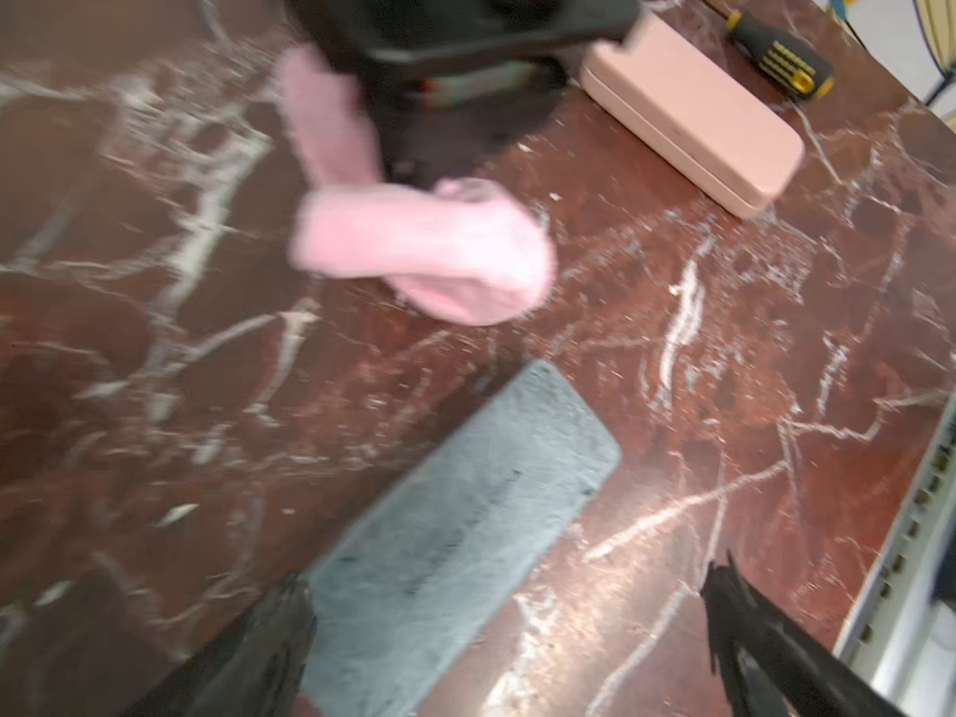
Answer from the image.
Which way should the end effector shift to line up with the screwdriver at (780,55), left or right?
right
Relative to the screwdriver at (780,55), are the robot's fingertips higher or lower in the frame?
lower
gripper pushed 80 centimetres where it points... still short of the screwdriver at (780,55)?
no
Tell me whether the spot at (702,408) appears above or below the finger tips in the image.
above
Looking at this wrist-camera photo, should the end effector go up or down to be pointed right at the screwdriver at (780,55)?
up
